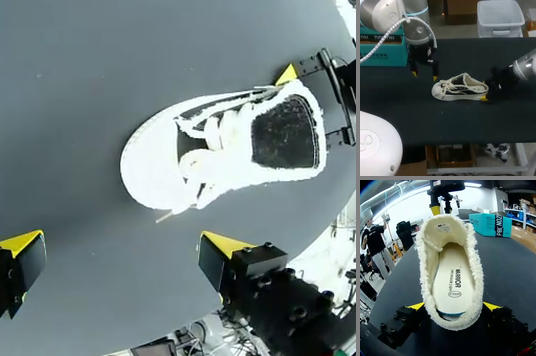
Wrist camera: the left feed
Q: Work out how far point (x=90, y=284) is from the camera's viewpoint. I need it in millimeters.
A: 232
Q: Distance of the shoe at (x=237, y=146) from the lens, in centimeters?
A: 16.6
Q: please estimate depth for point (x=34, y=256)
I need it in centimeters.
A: 8.4
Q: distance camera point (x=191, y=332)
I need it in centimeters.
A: 98.5
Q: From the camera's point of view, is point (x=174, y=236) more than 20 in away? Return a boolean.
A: false
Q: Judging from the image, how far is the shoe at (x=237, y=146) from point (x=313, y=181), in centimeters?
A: 25.1
